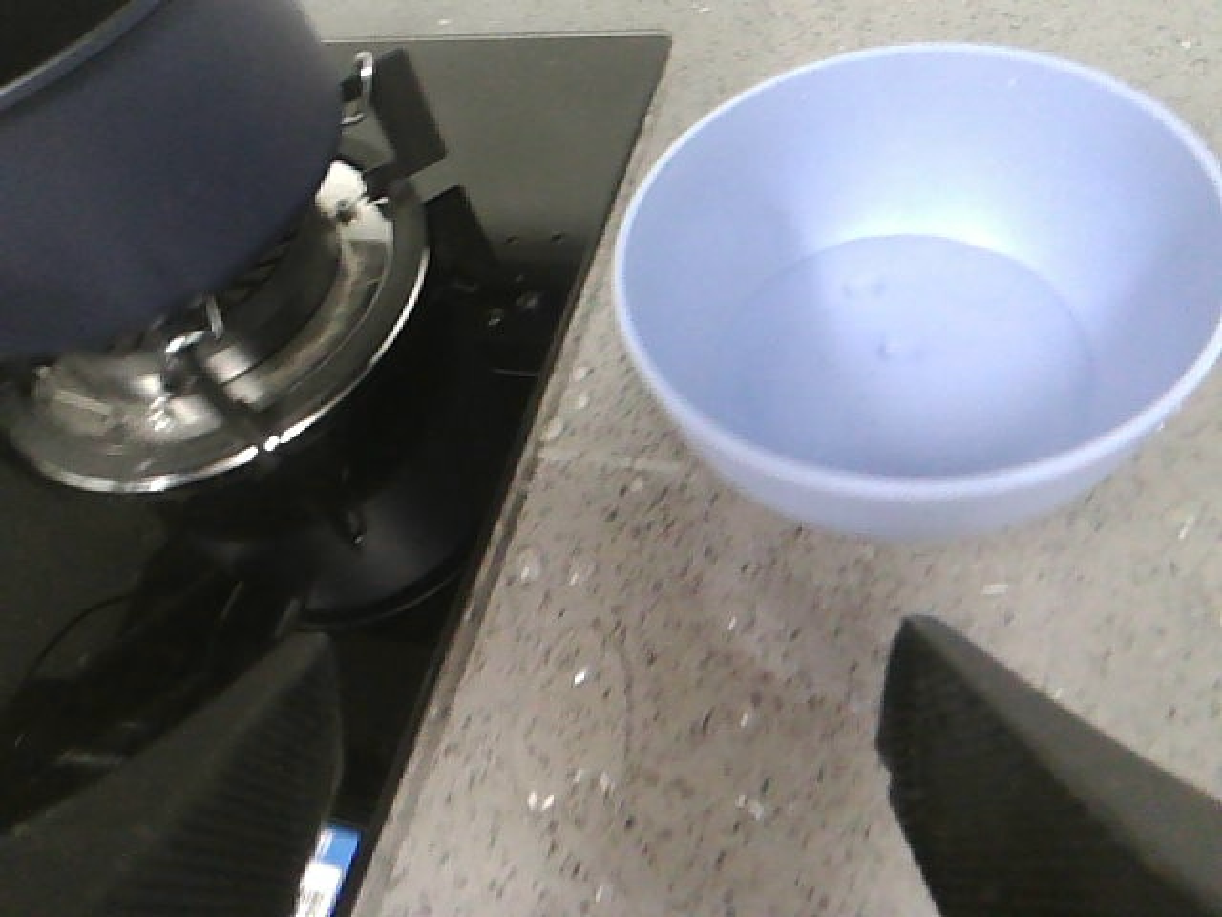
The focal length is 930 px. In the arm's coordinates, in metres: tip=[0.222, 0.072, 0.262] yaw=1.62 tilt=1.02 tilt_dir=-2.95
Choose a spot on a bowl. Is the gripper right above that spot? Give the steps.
Bowl: at (917, 287)
Where the gripper would land: (753, 902)
Gap right in the picture ≈ 0.073 m
Gap up in the picture ≈ 0.166 m
Picture right, in the arm's axes = (cos(yaw), sin(yaw)) = (cos(1.62), sin(1.62)) = (-0.049, 0.999)
Picture up, in the arm's axes = (-sin(yaw), cos(yaw)) = (-0.999, -0.049)
Move = gap right × picture right + gap up × picture up = 0.073 × (-0.049, 0.999) + 0.166 × (-0.999, -0.049) = (-0.169, 0.065) m
Goal = tip + move = (0.222, 0.072) + (-0.169, 0.065) = (0.053, 0.137) m
Length of the move = √((-0.169)² + 0.065²) = 0.181 m
Lined up (within 0.02 m)? 0.181 ≥ 0.02, so no
